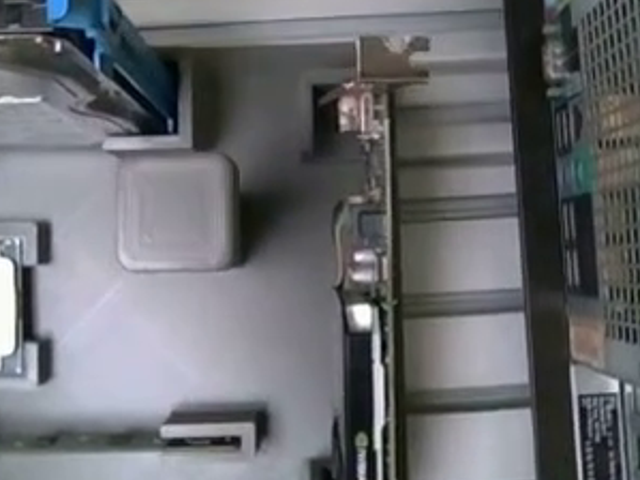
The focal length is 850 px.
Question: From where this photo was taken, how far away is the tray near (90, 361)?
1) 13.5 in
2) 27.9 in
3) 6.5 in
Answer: 1) 13.5 in

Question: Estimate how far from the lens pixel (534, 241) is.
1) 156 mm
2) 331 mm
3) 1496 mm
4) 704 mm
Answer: 2) 331 mm

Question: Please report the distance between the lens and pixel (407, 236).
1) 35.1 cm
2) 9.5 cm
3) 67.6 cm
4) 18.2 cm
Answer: 1) 35.1 cm

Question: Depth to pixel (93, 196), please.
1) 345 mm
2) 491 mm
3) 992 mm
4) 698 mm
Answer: 1) 345 mm

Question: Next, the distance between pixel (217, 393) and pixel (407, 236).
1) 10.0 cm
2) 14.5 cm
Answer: 1) 10.0 cm

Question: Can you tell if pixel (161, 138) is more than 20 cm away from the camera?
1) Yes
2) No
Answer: 1) Yes

